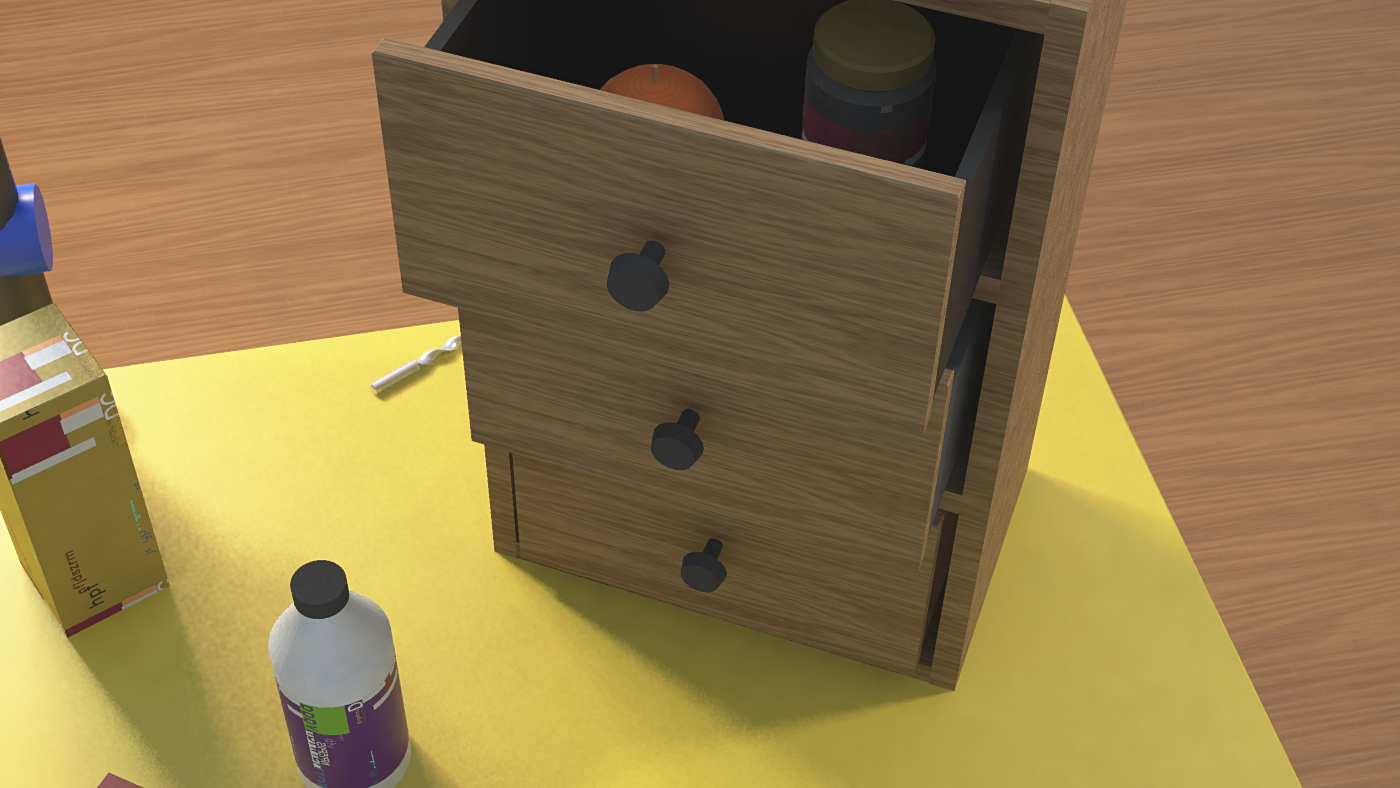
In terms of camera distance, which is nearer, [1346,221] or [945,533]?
[945,533]

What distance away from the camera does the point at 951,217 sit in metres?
0.81

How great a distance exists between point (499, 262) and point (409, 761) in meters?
0.40

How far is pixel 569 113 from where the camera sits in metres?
0.84

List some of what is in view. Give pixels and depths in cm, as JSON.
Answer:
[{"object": "box", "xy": [70, 477], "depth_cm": 115.9}, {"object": "bottle", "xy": [339, 683], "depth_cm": 108.0}]

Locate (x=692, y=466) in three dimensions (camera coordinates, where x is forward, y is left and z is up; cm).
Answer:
(106.4, 0.4, -3.9)

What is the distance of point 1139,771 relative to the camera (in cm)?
119.2

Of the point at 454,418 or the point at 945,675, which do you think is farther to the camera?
the point at 454,418

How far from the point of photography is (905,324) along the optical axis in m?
0.86

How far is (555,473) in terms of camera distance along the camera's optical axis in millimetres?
1194

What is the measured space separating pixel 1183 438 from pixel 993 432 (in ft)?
4.21

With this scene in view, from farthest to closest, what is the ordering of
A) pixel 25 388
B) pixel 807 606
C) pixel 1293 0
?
pixel 1293 0
pixel 807 606
pixel 25 388

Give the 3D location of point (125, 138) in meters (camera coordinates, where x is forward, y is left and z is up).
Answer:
(2.599, 0.752, 0.334)

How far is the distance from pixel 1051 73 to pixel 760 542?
15.39 inches

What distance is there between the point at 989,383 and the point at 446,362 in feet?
1.66

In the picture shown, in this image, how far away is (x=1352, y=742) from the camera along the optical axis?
2.00 m

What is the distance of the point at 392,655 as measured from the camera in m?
1.11

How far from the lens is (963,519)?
1.11m
